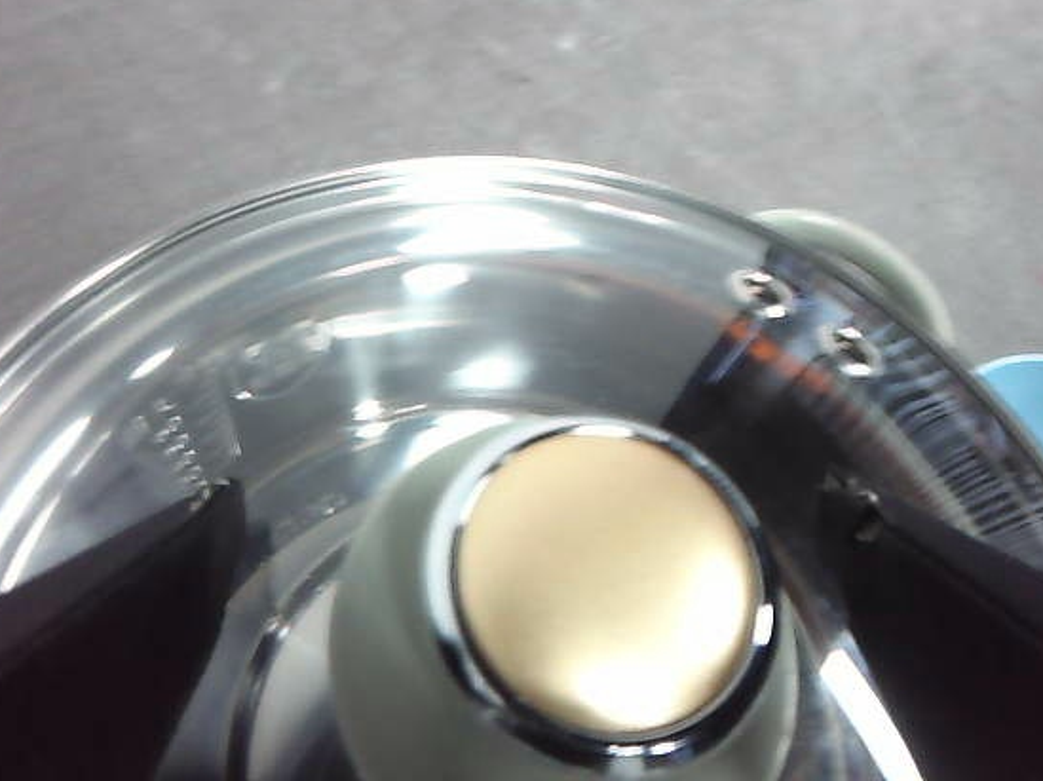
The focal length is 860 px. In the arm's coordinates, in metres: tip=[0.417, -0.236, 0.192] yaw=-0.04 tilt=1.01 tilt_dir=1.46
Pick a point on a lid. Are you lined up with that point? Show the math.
Lid: at (293, 348)
Going straight down, the gripper lands at: (532, 500)
Gap right in the picture: about -0.053 m
Gap up in the picture: about 0.066 m
Picture right, in the arm's axes = (cos(yaw), sin(yaw)) = (cos(-0.04), sin(-0.04)) = (0.999, -0.040)
Picture up, in the arm's axes = (-sin(yaw), cos(yaw)) = (0.040, 0.999)
Move = gap right * picture right + gap up * picture up = -0.053 * (0.999, -0.040) + 0.066 * (0.040, 0.999) = (-0.050, 0.068) m
New position = tip + move = (0.417, -0.236) + (-0.050, 0.068) = (0.367, -0.168) m
Length of the move = sqrt((-0.050)^2 + 0.068^2) = 0.084 m
Lined up (within 0.02 m)? 0.084 >= 0.02, so no
